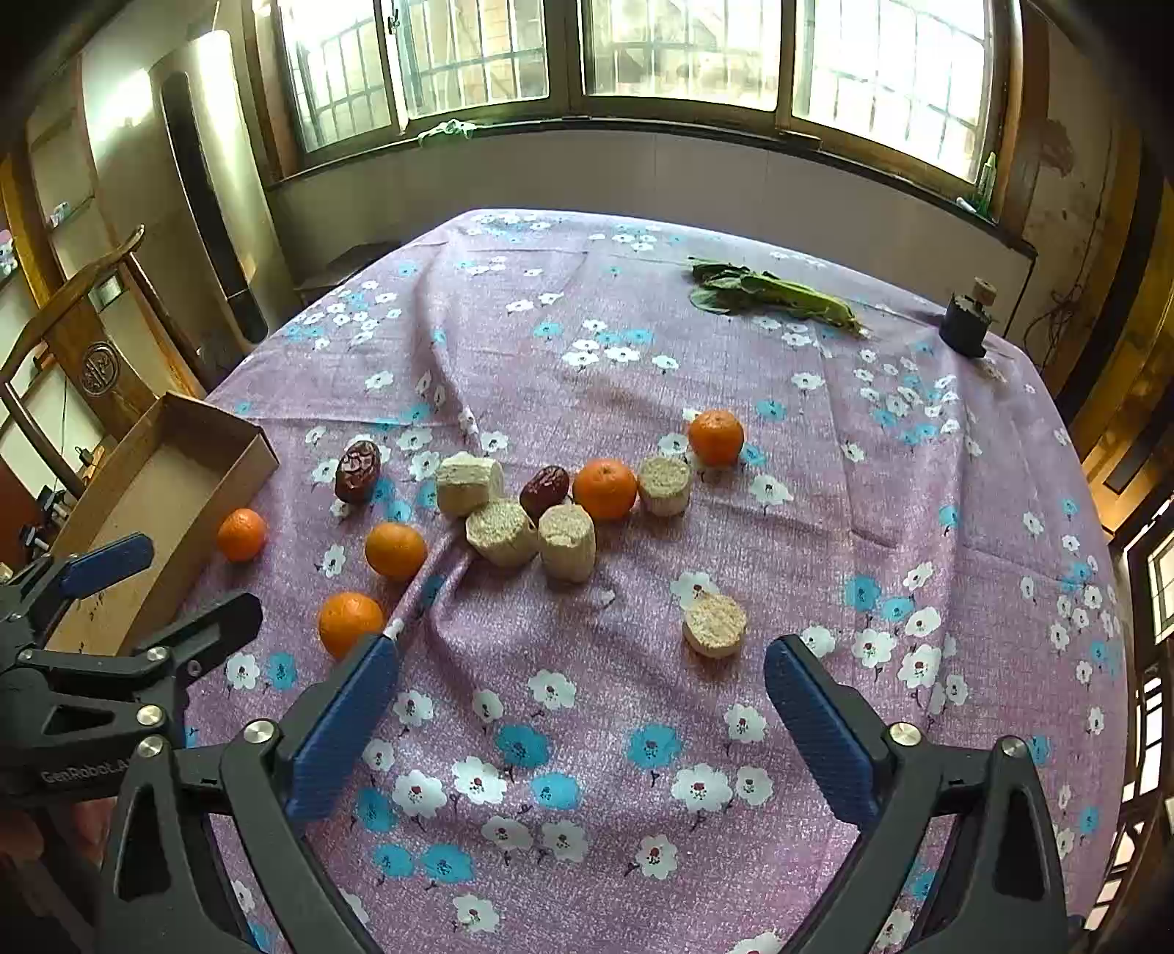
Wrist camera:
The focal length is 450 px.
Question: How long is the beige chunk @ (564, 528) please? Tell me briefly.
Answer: Roughly 3.7 centimeters at its longest.

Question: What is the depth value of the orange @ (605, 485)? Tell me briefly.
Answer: The depth is 23.0 centimeters.

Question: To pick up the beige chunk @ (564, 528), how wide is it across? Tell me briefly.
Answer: My estimate is 2.6 centimeters.

